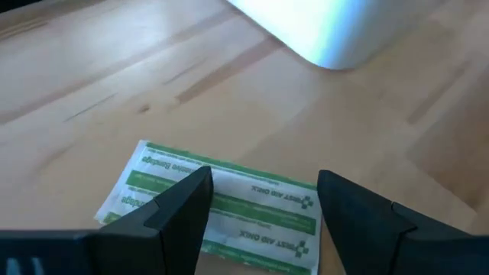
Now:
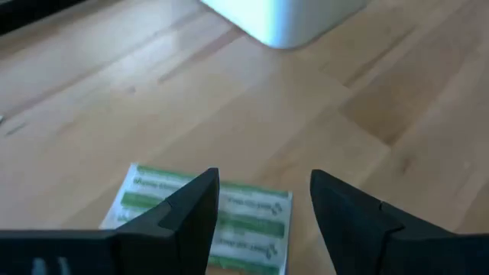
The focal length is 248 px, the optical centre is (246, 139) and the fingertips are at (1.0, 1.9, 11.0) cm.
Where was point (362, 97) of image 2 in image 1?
[430, 139]
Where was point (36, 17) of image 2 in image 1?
out of view
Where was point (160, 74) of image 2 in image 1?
[179, 90]
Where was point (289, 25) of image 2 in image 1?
[345, 46]
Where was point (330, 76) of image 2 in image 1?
[390, 108]
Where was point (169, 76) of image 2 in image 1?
[190, 92]
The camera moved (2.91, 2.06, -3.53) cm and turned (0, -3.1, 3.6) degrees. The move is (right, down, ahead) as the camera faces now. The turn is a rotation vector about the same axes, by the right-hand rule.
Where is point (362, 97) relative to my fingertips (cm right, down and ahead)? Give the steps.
In image 1: (430, 139)
Lens distortion: small
Corrected for the turn = (430, 139) rotated by (0, 3.1, -3.6) degrees = (451, 127)
Shift in x = 451 − 362 = 89 px
Pixels from centre = 451 − 246 = 205 px
Depth = (focal length × move right − pixels from centre × move ahead) / shift = (248 × 2.91 − 205 × (-3.53)) / 89 = (721.68 − (-723.65)) / 89 = 1445.33 / 89 = 16.2 cm
Right of the camera = (x − centre x) × depth / focal length = (362 − 246) × 16.2 / 248 = 7.6 cm
Down from the camera = (y − centre y) × depth / focal length = (97 − 139) × 16.2 / 248 = -2.7 cm
From the fingertips = (right, down, depth) − fingertips = (7.6, -2.7, 16.2) − (1.0, 1.9, 11.0) = (6.6, -4.6, 5.2) cm
Is that point where the fingertips would close? no
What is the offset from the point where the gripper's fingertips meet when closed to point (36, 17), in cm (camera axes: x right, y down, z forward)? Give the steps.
In image 1: out of view, so can't triangulate
Depth ≈ 20.9 cm
Right of the camera ≈ -17.9 cm
Down from the camera ≈ -10.4 cm
From the fingertips = (right, down, depth) − fingertips = (-17.9, -10.4, 20.9) − (1.0, 1.9, 11.0) = (-18.9, -12.3, 9.9) cm
Is that point where the fingertips would close? no
